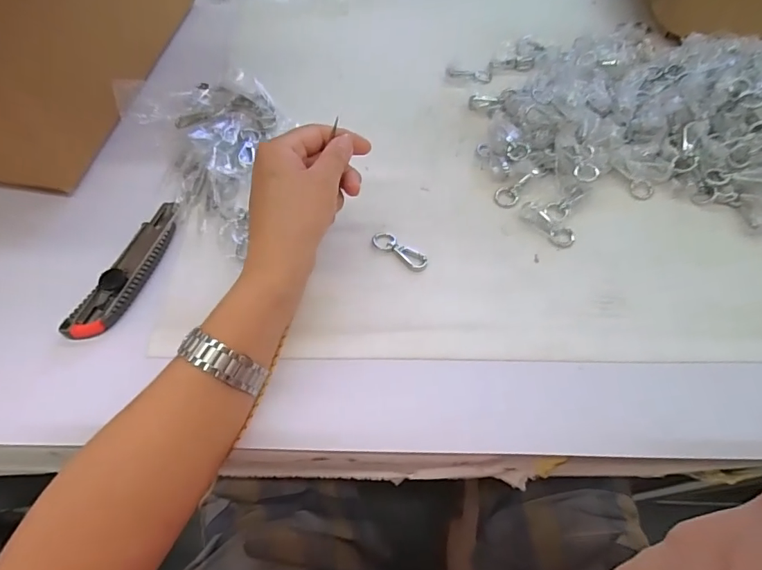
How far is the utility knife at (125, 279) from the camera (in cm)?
41.1
